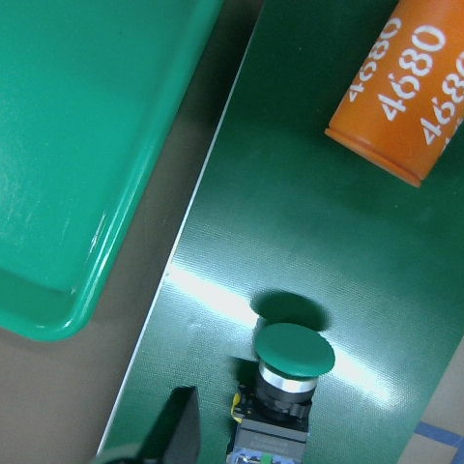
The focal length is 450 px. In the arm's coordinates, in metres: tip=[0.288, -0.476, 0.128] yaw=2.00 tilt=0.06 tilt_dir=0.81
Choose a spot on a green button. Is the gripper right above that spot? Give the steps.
Green button: at (291, 348)
Going straight down, the gripper lands at: (320, 332)
Gap right in the image ≈ -0.015 m
Gap up in the image ≈ -0.003 m
Image right, in the arm's axes = (cos(yaw), sin(yaw)) = (cos(2.00), sin(2.00)) = (-0.416, 0.909)
Image up, in the arm's axes = (-sin(yaw), cos(yaw)) = (-0.909, -0.416)
Move = gap right × image right + gap up × image up = -0.015 × (-0.416, 0.909) + (-0.003) × (-0.909, -0.416) = (0.009, -0.012) m
New position = tip + move = (0.288, -0.476) + (0.009, -0.012) = (0.297, -0.488) m
Length of the move = √(0.009² + (-0.012)²) = 0.015 m
Lined up (within 0.02 m)? 0.015 < 0.02, so yes
